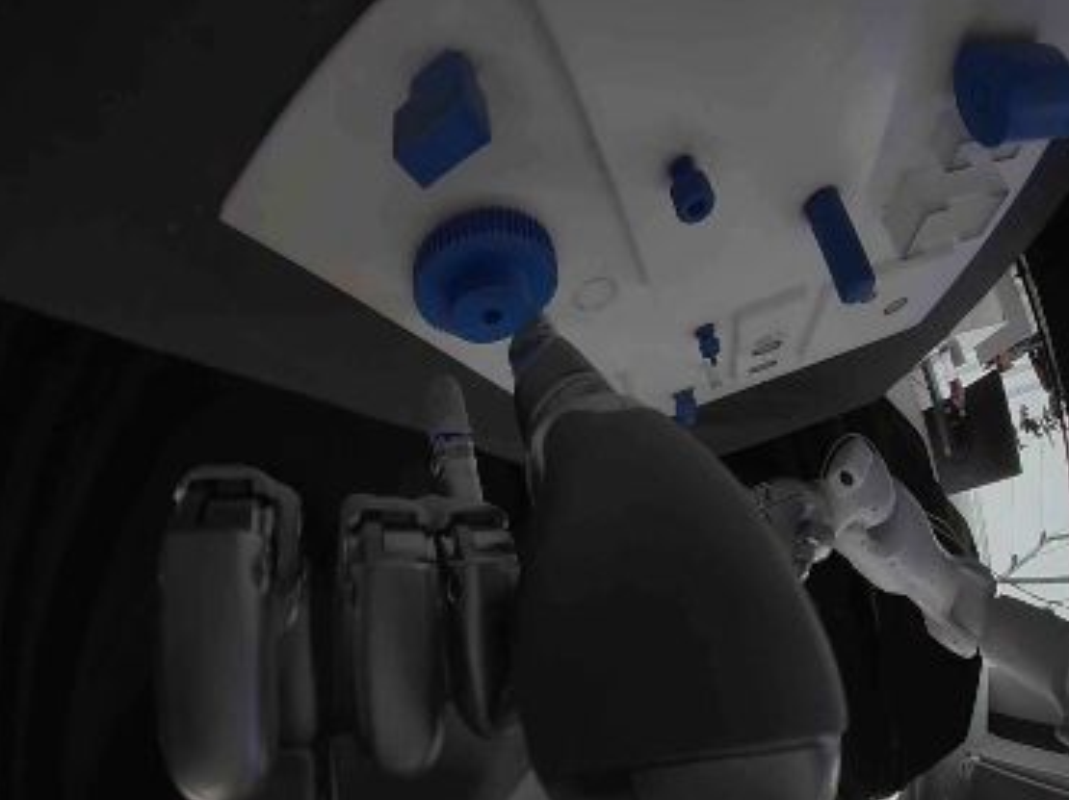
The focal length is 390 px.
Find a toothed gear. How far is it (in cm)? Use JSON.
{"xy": [481, 272], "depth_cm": 13.8}
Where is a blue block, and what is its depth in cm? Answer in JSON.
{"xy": [443, 119], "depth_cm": 7.5}
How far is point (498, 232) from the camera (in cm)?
12.9
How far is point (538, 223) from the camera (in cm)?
14.2
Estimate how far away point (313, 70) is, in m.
0.080
